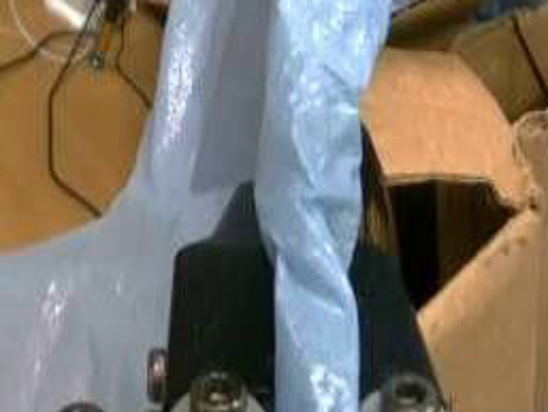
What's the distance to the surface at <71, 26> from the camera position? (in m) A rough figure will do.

~1.3 m

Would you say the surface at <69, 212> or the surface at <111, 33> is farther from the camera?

The surface at <111, 33>

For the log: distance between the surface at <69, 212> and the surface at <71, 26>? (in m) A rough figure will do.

~0.3 m

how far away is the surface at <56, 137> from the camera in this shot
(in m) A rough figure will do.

~1.2 m

